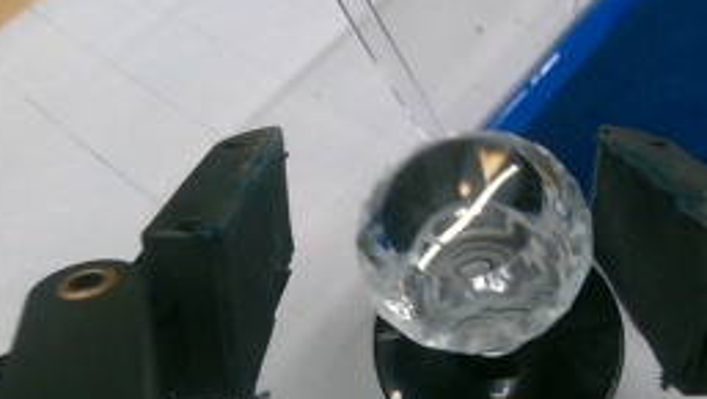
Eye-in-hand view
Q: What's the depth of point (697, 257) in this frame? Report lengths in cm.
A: 7.4 cm
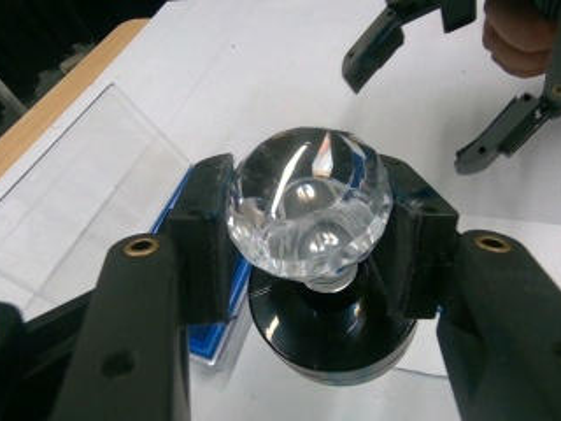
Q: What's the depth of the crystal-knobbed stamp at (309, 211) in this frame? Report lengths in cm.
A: 7.4 cm
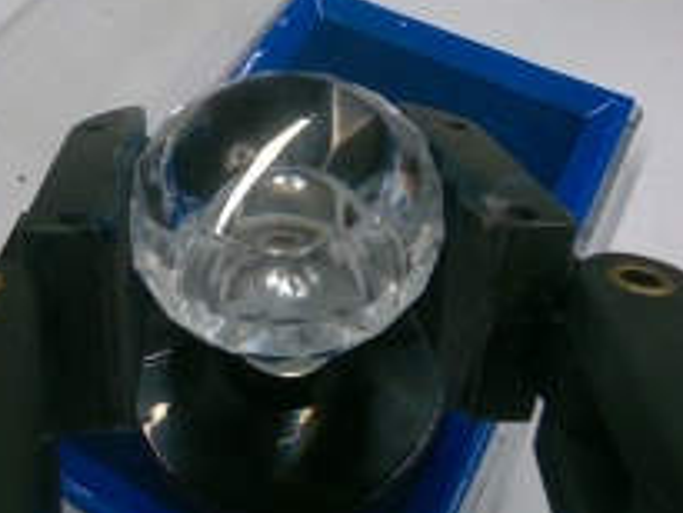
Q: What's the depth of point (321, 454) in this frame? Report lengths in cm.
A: 10.2 cm
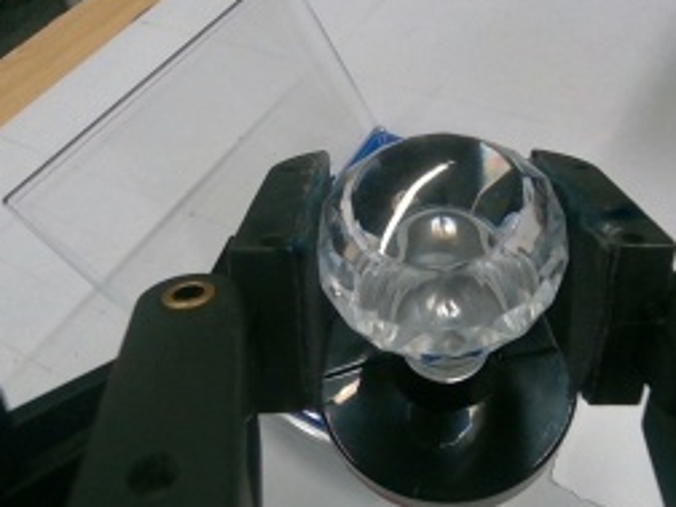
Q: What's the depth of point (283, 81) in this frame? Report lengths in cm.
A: 24.6 cm
